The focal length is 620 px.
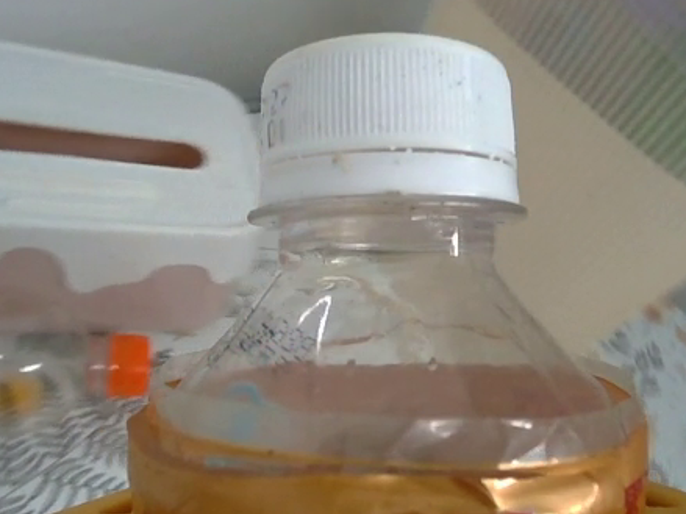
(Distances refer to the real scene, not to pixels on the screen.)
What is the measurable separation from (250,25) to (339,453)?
52.0cm

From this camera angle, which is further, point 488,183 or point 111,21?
point 111,21

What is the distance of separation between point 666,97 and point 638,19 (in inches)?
1.37

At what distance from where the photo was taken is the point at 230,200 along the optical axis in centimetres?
31.3

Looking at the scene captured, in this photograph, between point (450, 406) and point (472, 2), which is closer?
point (450, 406)

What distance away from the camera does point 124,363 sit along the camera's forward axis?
0.923 feet

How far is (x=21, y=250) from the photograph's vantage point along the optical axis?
265mm

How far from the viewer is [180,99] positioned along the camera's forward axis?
35.0cm

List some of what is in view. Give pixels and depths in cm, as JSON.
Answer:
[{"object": "ribbed white cap", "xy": [391, 122], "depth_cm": 7.4}, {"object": "held bottle", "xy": [391, 416], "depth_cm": 5.7}]

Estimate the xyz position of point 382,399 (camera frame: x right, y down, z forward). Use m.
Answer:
(0.004, 0.014, 0.060)

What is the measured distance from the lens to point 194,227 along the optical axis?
0.953ft

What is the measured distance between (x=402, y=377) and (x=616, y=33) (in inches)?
9.83

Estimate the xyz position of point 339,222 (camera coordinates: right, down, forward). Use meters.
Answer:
(0.000, -0.004, 0.078)

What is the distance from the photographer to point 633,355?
50.4 cm

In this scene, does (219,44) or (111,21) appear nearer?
(111,21)

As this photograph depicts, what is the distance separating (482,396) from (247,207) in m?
0.27

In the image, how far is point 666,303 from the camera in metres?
0.58

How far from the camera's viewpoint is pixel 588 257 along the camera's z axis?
31.5 centimetres
